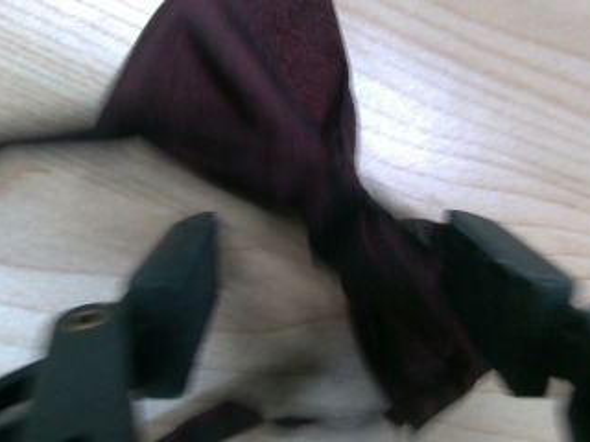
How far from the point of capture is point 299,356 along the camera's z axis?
0.115 m

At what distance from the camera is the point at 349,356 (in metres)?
0.116

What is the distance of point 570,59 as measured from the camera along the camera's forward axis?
0.363 ft

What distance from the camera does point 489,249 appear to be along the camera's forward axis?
0.076m

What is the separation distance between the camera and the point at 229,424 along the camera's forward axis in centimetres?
11.4

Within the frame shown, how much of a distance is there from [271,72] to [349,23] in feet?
0.105

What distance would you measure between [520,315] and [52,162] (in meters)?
0.107

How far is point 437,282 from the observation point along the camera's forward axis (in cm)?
9.4

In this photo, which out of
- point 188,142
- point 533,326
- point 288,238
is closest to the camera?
point 533,326

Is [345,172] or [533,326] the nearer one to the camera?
[533,326]

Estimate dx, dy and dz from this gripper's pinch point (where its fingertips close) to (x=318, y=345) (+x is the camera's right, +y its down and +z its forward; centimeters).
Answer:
(-0.3, 2.9, 0.3)

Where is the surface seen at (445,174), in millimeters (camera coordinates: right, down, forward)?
(42, -13, 112)

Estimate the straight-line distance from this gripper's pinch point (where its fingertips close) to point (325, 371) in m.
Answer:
0.038

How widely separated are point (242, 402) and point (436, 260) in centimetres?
6.8

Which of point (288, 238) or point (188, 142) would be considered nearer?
point (188, 142)

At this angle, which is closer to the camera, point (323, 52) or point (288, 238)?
point (323, 52)

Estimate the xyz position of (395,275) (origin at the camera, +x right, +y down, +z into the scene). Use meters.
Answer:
(0.023, 0.013, 0.093)

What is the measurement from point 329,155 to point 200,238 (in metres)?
0.033

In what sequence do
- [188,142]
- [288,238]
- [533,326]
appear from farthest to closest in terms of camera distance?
1. [288,238]
2. [188,142]
3. [533,326]

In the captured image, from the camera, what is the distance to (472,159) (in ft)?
0.367

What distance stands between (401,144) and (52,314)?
0.337 ft

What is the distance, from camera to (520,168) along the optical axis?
0.114 meters

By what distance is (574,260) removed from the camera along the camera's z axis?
0.121 metres

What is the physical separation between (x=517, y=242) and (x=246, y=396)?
0.271 ft

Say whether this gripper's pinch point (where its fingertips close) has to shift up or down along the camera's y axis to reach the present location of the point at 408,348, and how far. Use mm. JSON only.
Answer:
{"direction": "down", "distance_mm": 25}

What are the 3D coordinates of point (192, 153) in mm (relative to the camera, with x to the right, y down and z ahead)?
(-24, -16, 93)

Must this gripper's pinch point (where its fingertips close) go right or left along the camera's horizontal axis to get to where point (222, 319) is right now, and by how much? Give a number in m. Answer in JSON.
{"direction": "left", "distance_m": 0.030}
